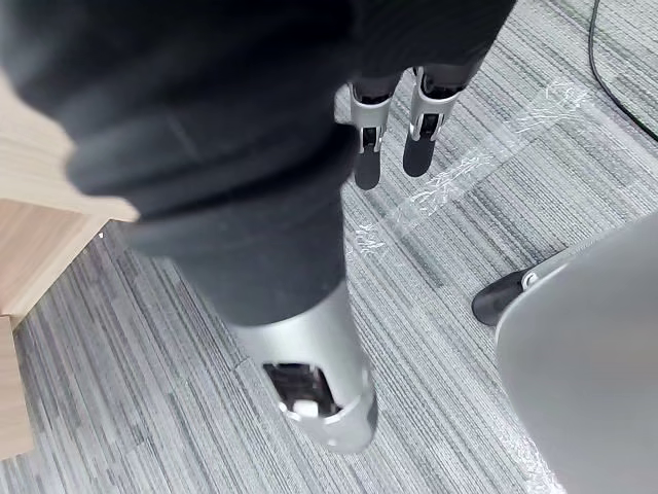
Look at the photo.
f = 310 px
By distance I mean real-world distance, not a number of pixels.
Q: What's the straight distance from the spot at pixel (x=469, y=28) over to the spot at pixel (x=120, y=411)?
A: 1086mm.
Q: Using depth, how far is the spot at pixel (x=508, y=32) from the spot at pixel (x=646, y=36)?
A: 205mm.
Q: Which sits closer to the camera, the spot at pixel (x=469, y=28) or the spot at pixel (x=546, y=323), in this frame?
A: The spot at pixel (x=469, y=28).
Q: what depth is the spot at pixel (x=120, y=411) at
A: 855mm.
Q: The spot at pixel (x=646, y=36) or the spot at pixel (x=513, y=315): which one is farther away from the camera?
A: The spot at pixel (x=646, y=36).
